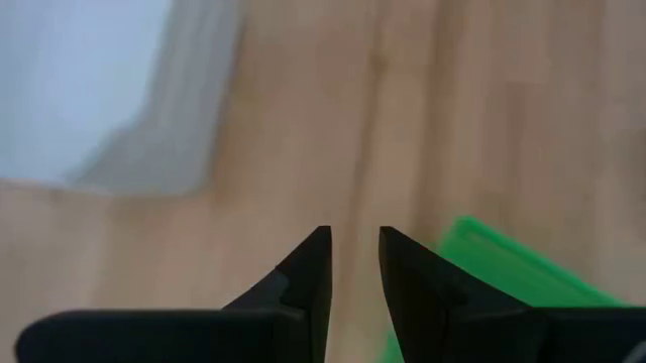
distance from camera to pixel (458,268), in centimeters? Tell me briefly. Roughly 7.3 cm from the viewpoint.
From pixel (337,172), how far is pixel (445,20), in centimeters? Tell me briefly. roughly 16.0 cm
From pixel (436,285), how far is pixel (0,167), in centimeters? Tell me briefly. I'd say 23.4 cm.
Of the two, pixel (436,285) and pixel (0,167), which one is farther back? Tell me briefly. Pixel (0,167).
